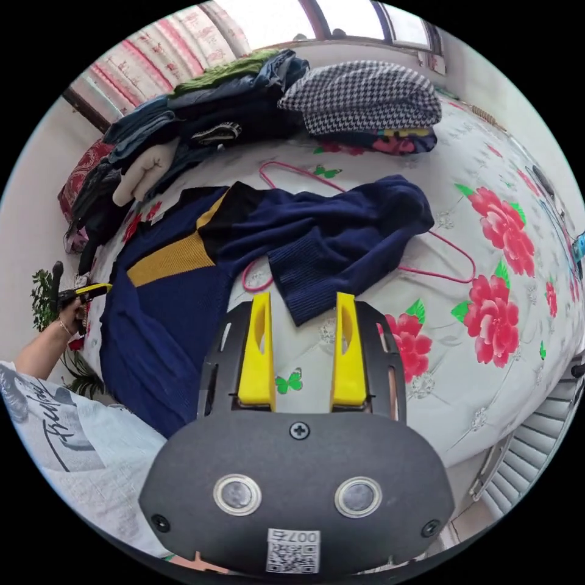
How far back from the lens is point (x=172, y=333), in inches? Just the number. 9.6
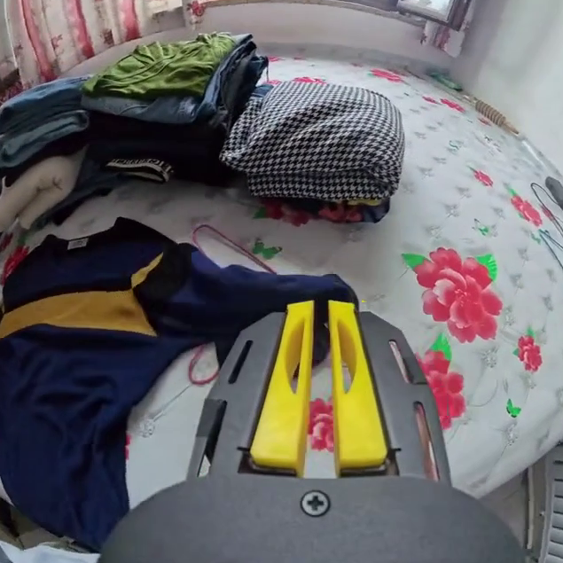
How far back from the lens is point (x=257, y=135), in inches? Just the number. 15.4
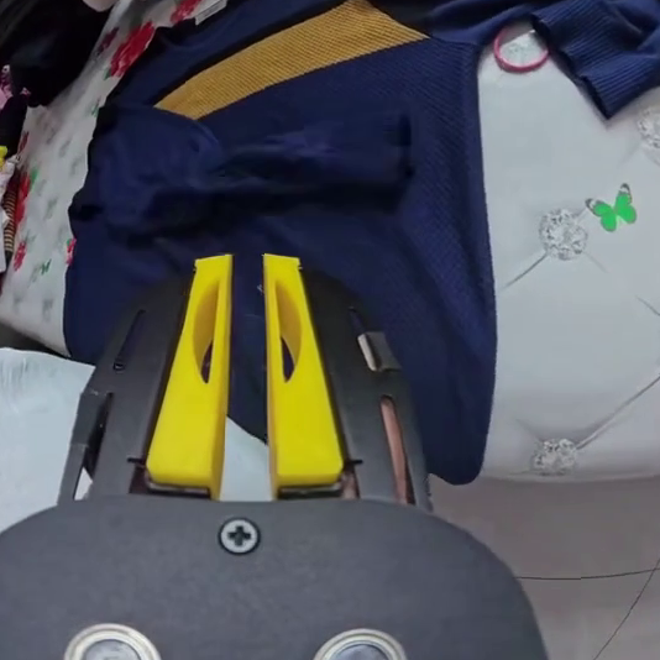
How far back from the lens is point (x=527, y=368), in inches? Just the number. 8.6
